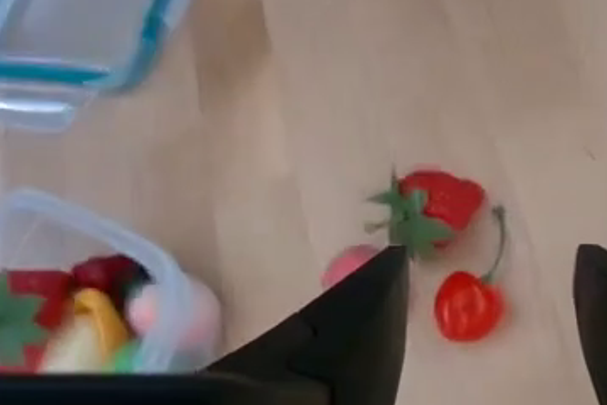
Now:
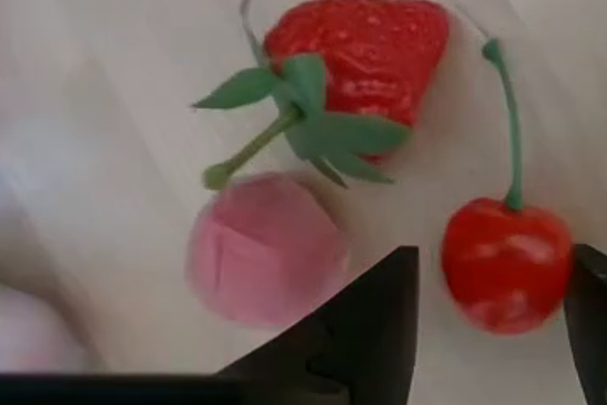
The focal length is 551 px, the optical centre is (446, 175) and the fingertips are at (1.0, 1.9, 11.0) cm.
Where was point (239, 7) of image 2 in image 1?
[391, 165]
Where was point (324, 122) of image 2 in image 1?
[418, 220]
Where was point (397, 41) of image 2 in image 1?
[459, 195]
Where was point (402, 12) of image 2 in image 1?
[464, 185]
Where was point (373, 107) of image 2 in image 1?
[442, 220]
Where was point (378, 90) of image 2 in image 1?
[446, 213]
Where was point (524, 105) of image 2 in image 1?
[507, 239]
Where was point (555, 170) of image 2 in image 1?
[513, 272]
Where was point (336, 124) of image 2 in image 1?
[424, 222]
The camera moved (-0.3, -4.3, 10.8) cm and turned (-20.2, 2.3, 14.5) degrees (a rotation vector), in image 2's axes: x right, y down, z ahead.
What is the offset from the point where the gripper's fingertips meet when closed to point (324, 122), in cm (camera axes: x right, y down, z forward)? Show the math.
In image 1: (418, 220)
Lens distortion: small
Without the rotation = (418, 220) rotated by (20.2, -2.3, -14.5) degrees = (382, 33)
Parallax in y = 33 − 122 = -89 px
Pixels from centre = 33 − 175 = -142 px
Depth = (focal length × move down − pixels from centre × move ahead) ÷ parallax = (551 × (-4.3) − (-142) × 10.8) ÷ (-89) = (-2369.3 − (-1533.6)) ÷ (-89) = -835.7 ÷ (-89) = 9.4 cm
Right of the camera = (x − centre x) × depth ÷ focal length = (324 − 446) × 9.4 ÷ 551 = -2.1 cm
Down from the camera = (y − centre y) × depth ÷ focal length = (122 − 175) × 9.4 ÷ 551 = -0.9 cm
From the fingertips = (right, down, depth) − fingertips = (-2.1, -0.9, 9.4) − (1.0, 1.9, 11.0) = (-3.1, -2.8, -1.6) cm
Between the fingers? no
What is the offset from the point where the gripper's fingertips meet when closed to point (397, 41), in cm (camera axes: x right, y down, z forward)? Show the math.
In image 1: (459, 195)
Lens distortion: small
Without the rotation = (459, 195) rotated by (20.2, -2.3, -14.5) degrees = (416, -4)
Parallax in y = -4 − 41 = -45 px
Pixels from centre = -4 − 175 = -179 px
Depth = (focal length × move down − pixels from centre × move ahead) ÷ parallax = (551 × (-4.3) − (-179) × 10.8) ÷ (-45) = (-2369.3 − (-1933.2)) ÷ (-45) = -436.1 ÷ (-45) = 9.7 cm
Right of the camera = (x − centre x) × depth ÷ focal length = (397 − 446) × 9.7 ÷ 551 = -0.9 cm
Down from the camera = (y − centre y) × depth ÷ focal length = (41 − 175) × 9.7 ÷ 551 = -2.4 cm
From the fingertips = (right, down, depth) − fingertips = (-0.9, -2.4, 9.7) − (1.0, 1.9, 11.0) = (-1.9, -4.3, -1.3) cm
Between the fingers? no
